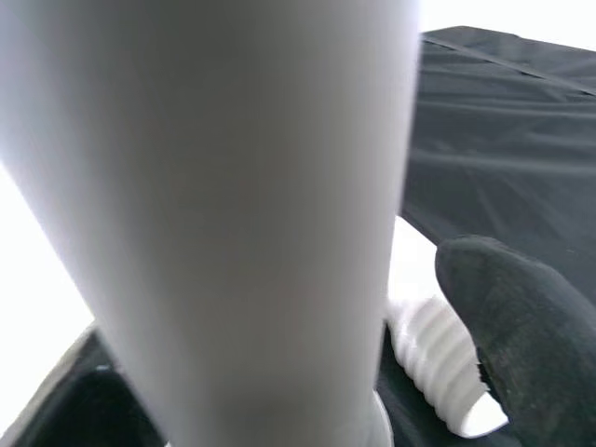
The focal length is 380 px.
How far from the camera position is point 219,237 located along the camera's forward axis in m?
0.05

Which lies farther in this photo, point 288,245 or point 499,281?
point 499,281

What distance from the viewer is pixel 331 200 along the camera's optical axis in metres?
0.05

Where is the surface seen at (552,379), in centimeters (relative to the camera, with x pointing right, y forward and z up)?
(3.8, 5.6, -2.4)

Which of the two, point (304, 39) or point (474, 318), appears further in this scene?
point (474, 318)

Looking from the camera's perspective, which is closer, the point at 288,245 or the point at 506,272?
the point at 288,245

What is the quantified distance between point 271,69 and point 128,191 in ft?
0.07

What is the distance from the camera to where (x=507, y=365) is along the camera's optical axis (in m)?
0.06

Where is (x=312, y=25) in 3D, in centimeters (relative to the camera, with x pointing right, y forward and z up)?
(0.2, 4.0, 2.0)

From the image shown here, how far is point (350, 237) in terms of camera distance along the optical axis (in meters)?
0.07

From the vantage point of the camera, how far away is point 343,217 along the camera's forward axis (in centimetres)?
6.0

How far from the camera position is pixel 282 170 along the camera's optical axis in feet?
0.14

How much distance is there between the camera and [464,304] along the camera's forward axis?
80 mm

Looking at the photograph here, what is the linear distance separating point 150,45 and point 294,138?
18 millimetres

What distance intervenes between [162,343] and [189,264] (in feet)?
0.05

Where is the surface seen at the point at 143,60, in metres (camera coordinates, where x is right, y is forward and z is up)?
(-0.016, 0.038, 0.016)

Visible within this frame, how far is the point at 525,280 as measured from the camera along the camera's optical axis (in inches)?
2.53

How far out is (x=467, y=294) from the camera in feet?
0.26

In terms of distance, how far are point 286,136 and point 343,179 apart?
16 millimetres
